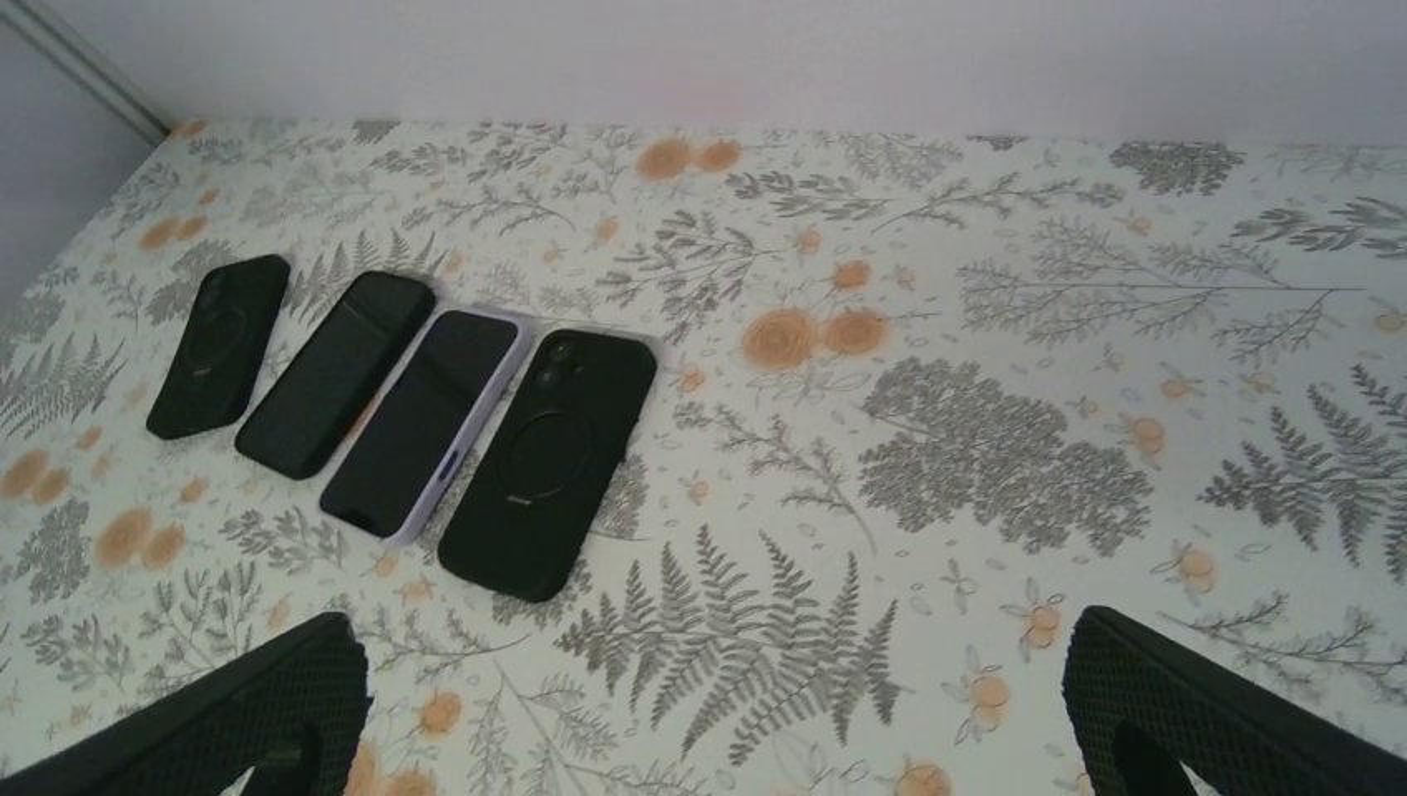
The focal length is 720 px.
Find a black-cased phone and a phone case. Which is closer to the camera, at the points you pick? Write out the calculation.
Black-cased phone: pixel (520, 523), depth ≈ 36.5 cm
Phone case: pixel (208, 388), depth ≈ 49.4 cm
Depths: 36.5 < 49.4
Closer to the camera: black-cased phone
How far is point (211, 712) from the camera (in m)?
0.069
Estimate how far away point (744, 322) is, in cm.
40.0
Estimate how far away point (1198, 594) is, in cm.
27.1
